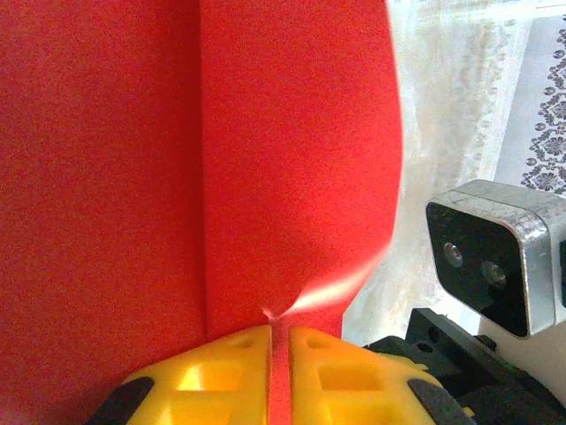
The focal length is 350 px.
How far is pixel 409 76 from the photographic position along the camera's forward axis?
0.16 metres

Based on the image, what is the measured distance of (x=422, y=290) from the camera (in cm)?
27.7

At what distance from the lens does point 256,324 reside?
0.288 ft

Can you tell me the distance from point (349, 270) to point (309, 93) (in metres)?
0.06

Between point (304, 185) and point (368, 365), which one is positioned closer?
point (368, 365)

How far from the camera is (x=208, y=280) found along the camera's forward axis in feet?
0.25

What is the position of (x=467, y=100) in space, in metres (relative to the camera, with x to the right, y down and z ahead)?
(0.148, -0.089, 0.267)

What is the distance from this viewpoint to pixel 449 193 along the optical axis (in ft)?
0.41

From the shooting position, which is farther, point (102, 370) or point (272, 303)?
point (272, 303)

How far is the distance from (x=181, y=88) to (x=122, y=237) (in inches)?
1.12

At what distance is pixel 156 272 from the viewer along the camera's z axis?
0.07m

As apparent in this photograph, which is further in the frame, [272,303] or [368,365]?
[272,303]

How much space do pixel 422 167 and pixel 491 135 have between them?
28.8 centimetres

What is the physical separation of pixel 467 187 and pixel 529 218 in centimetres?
3.2

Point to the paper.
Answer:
(291, 159)

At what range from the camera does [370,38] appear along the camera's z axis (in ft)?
0.35

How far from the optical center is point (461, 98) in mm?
250

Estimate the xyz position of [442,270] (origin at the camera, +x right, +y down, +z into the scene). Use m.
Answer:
(0.064, 0.021, 0.134)
